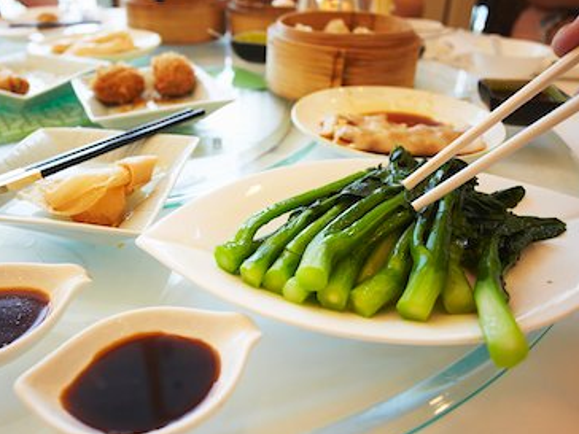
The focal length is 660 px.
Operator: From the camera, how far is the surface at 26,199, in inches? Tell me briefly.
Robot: The estimated depth of the surface at 26,199 from the camera is 16.4in.
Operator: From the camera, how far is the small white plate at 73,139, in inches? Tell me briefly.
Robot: The estimated depth of the small white plate at 73,139 from the camera is 19.5in.
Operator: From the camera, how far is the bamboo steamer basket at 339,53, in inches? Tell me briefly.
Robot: The estimated depth of the bamboo steamer basket at 339,53 from the camera is 24.7in.
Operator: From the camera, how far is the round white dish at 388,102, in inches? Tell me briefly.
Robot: The estimated depth of the round white dish at 388,102 from the camera is 24.7in.
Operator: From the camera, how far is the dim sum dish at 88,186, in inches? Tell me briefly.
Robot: The estimated depth of the dim sum dish at 88,186 from the camera is 16.1in.
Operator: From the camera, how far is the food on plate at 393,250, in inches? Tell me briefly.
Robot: The estimated depth of the food on plate at 393,250 from the camera is 14.4in.
